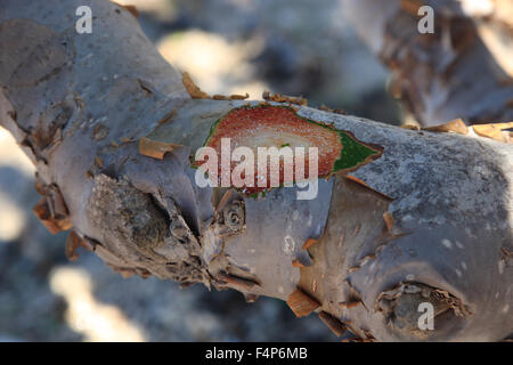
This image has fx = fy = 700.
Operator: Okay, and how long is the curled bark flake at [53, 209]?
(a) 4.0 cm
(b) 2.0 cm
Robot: b
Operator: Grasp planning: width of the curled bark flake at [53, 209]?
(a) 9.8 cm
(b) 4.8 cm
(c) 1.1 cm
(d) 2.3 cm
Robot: c
